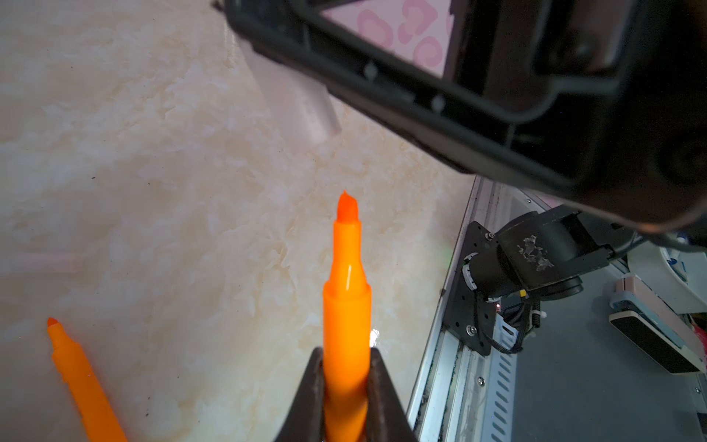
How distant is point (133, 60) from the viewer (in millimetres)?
337

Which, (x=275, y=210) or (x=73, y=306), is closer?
(x=73, y=306)

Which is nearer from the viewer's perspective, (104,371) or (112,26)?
(104,371)

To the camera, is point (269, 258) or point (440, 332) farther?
point (440, 332)

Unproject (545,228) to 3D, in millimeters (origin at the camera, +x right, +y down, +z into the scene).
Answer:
(213, 8, 262)

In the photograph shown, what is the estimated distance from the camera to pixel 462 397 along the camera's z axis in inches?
11.50

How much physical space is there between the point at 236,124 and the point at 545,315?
0.534m

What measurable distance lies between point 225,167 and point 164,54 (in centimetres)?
20.4

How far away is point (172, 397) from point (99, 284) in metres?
0.112

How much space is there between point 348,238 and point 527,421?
0.399 metres

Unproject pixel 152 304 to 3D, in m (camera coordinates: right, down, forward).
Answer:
(-0.174, 0.071, 0.225)

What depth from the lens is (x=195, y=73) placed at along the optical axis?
36.7cm

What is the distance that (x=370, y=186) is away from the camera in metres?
0.393

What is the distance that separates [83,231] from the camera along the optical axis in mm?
231

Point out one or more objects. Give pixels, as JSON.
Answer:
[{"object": "orange pen", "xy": [346, 306]}]

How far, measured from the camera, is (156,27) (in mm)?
380

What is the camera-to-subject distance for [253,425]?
8.40 inches

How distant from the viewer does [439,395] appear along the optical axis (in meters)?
0.284
